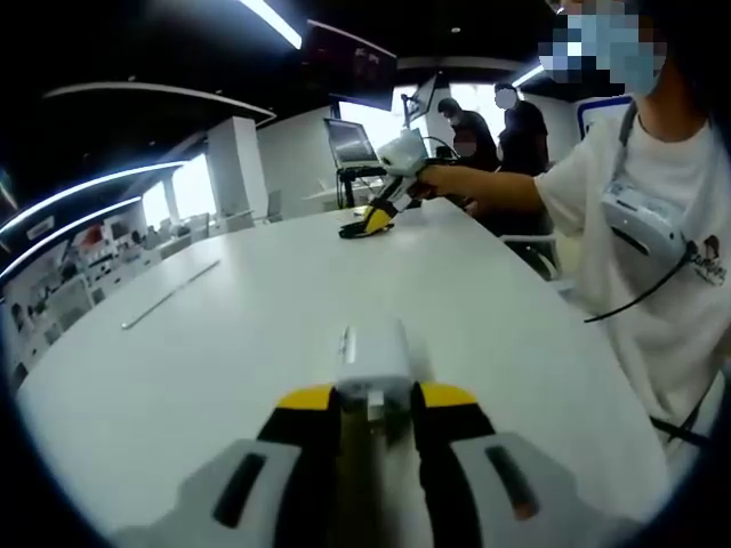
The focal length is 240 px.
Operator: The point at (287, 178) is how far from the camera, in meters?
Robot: 4.77 meters.
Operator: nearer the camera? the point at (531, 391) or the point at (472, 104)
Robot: The point at (531, 391).
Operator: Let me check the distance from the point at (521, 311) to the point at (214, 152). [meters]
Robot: 4.99 meters.
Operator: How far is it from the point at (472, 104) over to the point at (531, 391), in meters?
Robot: 5.34 meters.
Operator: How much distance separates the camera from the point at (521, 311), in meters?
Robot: 0.17 meters.
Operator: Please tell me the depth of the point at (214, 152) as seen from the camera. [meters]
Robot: 3.38 meters.
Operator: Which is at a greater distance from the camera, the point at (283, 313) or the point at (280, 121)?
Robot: The point at (280, 121).
